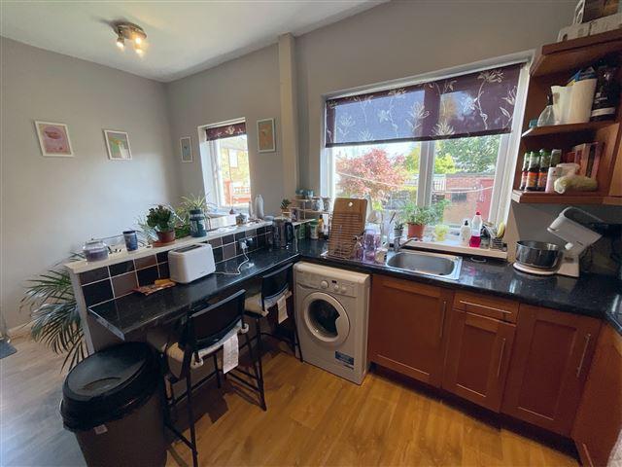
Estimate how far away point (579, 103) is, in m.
1.250
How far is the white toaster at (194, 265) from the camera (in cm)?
149.8
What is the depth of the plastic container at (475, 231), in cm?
186.8
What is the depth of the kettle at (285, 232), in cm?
220.5
